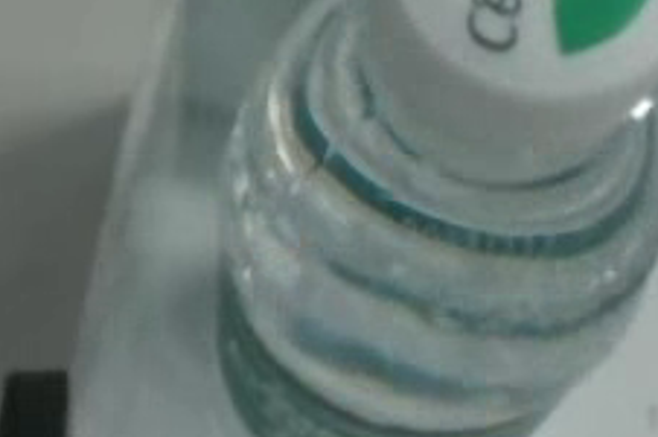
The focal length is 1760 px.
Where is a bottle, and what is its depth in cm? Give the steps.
Pixel: (446, 182)
Edge pixels: (285, 39), (643, 289)
Size in pixels = √((643 − 285)² + (289 − 39)²) = 437 px
True size ≈ 6.0 cm
Depth = focal length × true size ÷ size in pixels = 1760 × 6.0 ÷ 437 = 24.2 cm
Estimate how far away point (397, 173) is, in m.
0.225
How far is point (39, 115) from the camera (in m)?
0.381
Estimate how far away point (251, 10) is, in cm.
34.1
